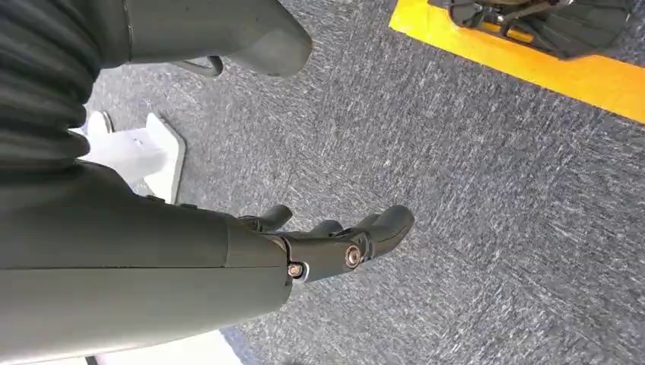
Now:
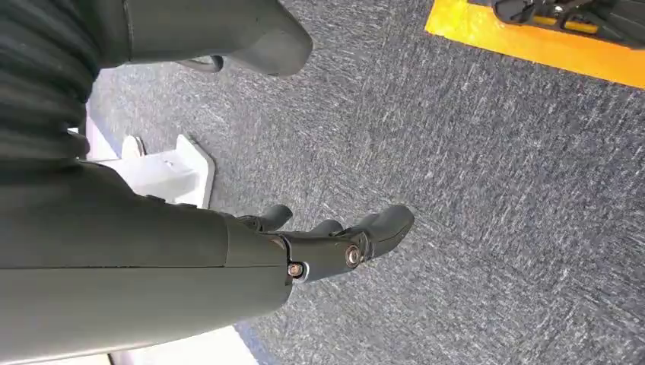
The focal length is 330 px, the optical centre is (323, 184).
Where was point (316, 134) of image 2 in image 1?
[285, 120]
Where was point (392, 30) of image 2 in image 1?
[359, 23]
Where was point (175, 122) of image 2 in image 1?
[145, 99]
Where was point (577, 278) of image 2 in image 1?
[506, 259]
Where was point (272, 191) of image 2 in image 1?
[242, 173]
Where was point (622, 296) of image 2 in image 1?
[540, 274]
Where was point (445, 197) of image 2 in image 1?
[400, 184]
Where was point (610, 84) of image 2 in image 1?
[541, 89]
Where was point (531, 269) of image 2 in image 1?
[470, 251]
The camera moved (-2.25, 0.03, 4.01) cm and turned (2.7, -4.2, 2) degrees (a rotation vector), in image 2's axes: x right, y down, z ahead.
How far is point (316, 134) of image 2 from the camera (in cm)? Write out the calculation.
Match in image 1: (285, 120)
Lens distortion: small
With the camera's turn undone = (285, 120) rotated by (-2.7, 4.2, -2) degrees = (308, 137)
Shift in x = 308 - 316 = -8 px, too small to triangulate
Depth by eye ≈ 85.2 cm
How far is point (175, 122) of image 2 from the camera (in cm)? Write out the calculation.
Match in image 1: (145, 99)
Lens distortion: small
With the camera's turn undone = (145, 99) rotated by (-2.7, 4.2, -2) degrees = (174, 124)
Shift in y = 124 - 122 = 2 px, too small to triangulate
Depth by eye ≈ 142.4 cm
